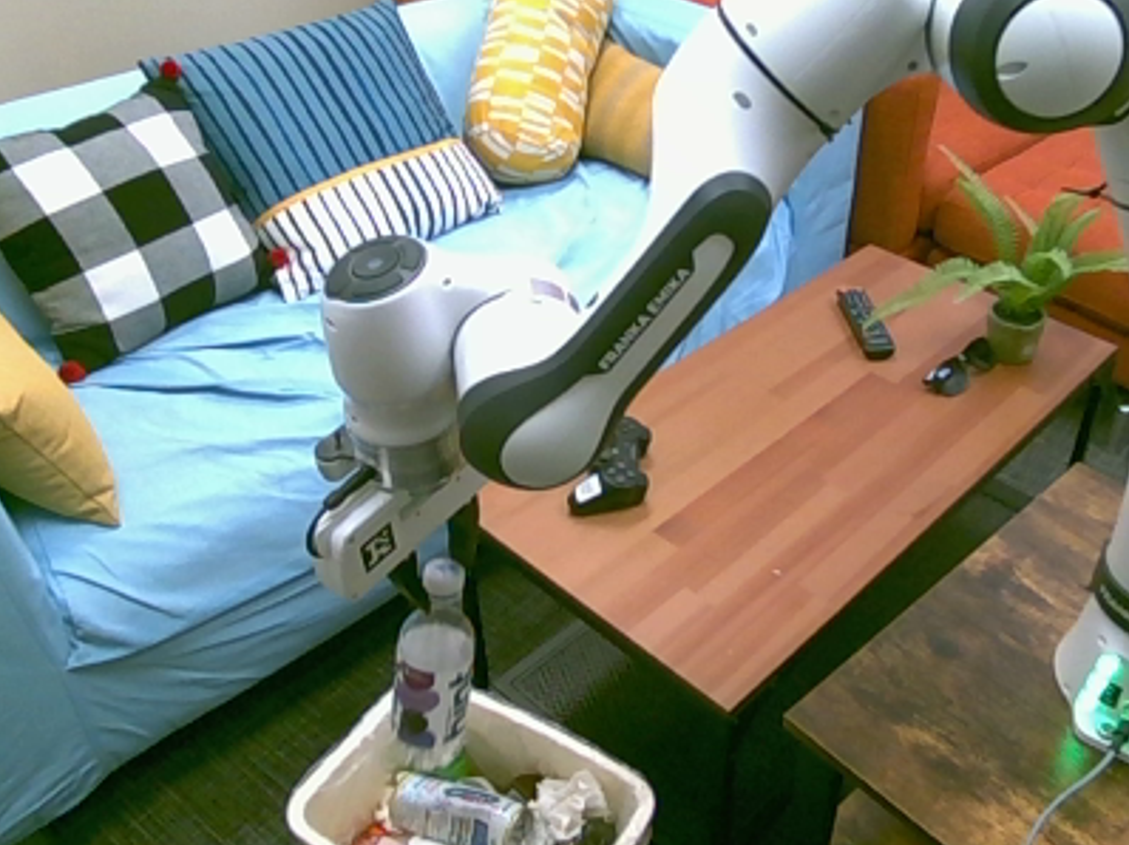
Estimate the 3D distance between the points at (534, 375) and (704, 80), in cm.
20.8
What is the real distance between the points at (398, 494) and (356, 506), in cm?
3.3
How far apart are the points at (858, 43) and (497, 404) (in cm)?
30.7
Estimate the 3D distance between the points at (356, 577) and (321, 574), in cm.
2.7
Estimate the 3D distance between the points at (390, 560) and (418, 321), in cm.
22.0
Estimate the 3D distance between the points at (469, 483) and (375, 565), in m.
0.103
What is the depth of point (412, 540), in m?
0.878
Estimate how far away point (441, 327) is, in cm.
76.1
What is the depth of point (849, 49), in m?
0.661
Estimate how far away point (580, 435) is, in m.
0.719
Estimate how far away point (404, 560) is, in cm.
89.2
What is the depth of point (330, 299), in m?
0.740
